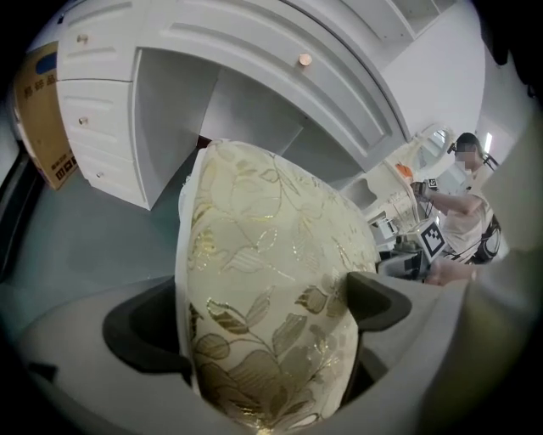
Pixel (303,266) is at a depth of 10.1 centimetres.
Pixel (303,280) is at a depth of 9.7 centimetres.
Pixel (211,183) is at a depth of 9.7 centimetres.
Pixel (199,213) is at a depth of 8.3 centimetres.
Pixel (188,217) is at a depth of 7.8 centimetres.
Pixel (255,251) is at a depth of 9.3 centimetres.
